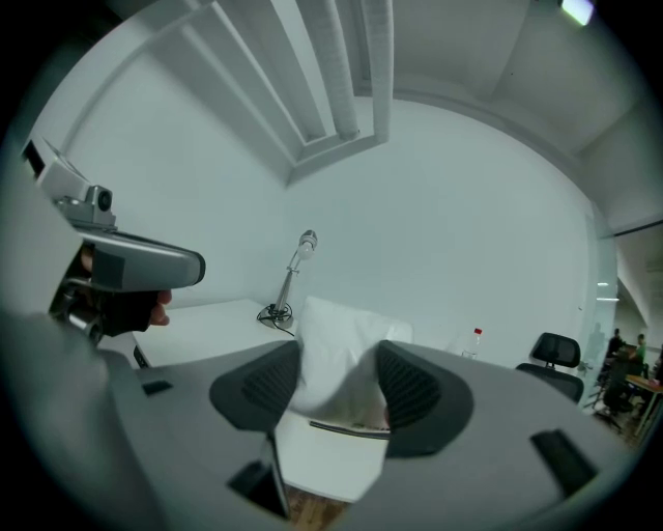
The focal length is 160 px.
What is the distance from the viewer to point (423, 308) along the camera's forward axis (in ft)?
2.10

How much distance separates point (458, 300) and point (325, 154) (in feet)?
3.55

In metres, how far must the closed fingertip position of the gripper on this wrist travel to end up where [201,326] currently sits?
0.53

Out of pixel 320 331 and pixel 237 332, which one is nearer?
pixel 320 331

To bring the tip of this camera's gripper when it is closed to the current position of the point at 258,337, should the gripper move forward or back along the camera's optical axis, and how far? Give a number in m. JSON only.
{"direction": "forward", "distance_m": 0.373}

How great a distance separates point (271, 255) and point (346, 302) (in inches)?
19.11

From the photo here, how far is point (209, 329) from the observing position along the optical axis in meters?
0.40

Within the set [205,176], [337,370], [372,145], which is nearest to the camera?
[337,370]

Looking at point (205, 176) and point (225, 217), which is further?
point (225, 217)

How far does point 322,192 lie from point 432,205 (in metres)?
0.58

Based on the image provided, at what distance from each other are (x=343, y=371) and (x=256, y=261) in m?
0.84

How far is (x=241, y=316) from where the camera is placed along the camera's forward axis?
578 mm

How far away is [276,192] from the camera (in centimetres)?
82.3

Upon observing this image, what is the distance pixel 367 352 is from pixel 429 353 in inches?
1.76

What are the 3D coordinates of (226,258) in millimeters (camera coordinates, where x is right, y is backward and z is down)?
(-494, -635, -22)

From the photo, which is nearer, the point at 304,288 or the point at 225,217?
the point at 225,217

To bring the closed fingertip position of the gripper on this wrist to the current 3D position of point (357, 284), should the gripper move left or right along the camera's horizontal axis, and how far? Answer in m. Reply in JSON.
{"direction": "right", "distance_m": 0.119}

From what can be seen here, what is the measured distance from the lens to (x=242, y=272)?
0.74m

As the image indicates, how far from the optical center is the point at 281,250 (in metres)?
0.84

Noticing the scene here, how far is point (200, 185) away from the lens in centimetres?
43.9

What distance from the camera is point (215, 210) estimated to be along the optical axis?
0.53 meters

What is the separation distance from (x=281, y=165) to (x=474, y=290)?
1.21 meters

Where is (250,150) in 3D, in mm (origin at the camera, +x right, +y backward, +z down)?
(-390, -584, -524)

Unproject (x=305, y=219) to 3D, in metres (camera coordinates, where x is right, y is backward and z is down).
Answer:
(-0.158, -0.826, -0.241)

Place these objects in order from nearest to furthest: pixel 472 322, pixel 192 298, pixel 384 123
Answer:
1. pixel 192 298
2. pixel 472 322
3. pixel 384 123

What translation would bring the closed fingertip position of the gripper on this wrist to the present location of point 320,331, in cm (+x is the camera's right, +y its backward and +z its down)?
(-0.3, -0.7, -0.1)

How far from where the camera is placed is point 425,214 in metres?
0.68
